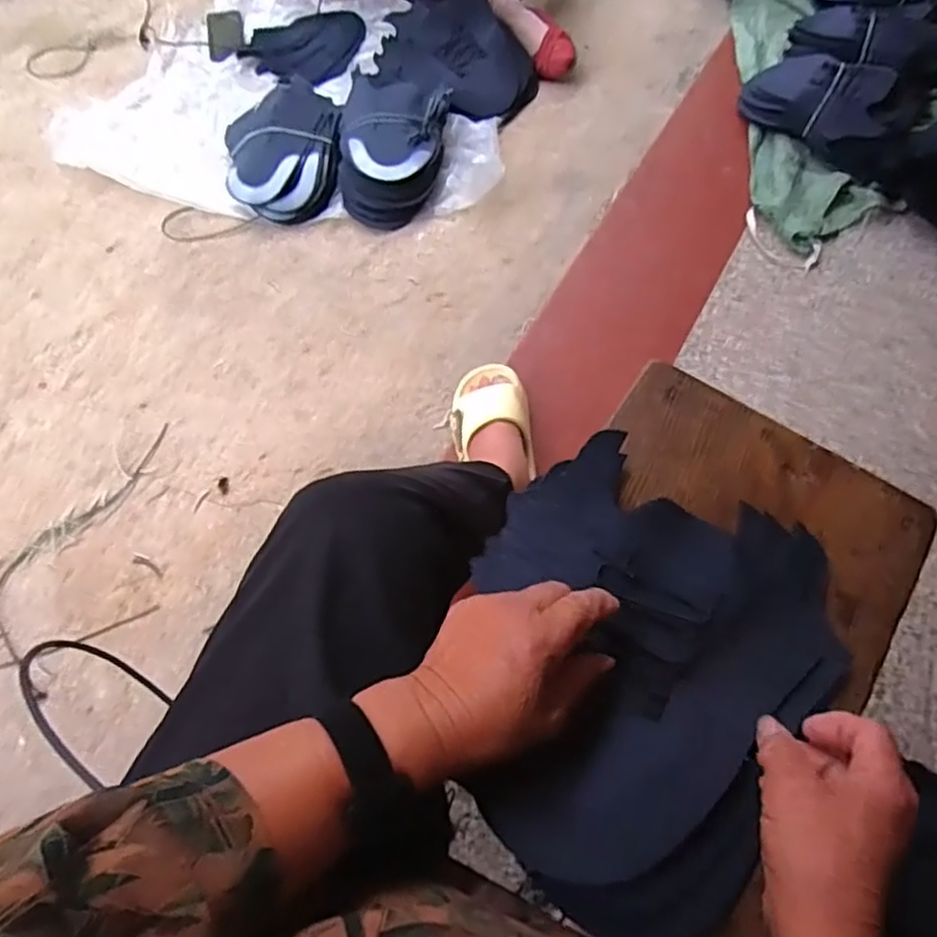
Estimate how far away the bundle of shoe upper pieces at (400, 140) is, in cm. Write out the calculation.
Opposite edges: (394, 80), (393, 230)
Actual span ≈ 26.7 cm
Span in the image = sqrt((394 - 393)^2 + (230 - 80)^2) = 150 px
Focal length ≈ 690 px
Depth = focal length * actual span / span in the image = 690 * 26.7 / 150 = 122.8 cm
